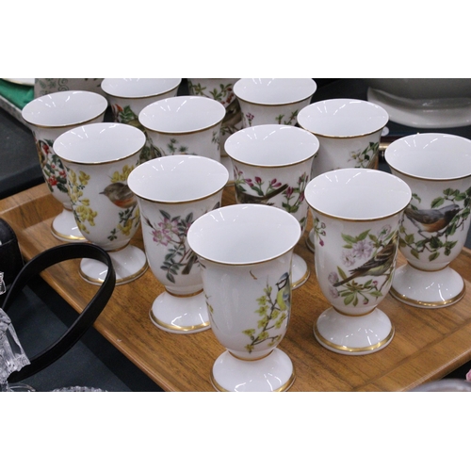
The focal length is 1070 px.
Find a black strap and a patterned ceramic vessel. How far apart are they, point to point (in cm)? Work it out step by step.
Black strap: at (81, 318), depth ≈ 84.1 cm
Patterned ceramic vessel: at (247, 291), depth ≈ 74.3 cm
Offset across the image ≈ 13.2 cm
Depth offset = 84.1 − 74.3 = 9.8 cm
Total distance = √(offset across the image² + depth offset²) = √(13.2² + 9.8²) = 16.4 cm
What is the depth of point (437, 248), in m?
0.850
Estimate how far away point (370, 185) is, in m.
0.825
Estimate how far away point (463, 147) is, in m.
0.864
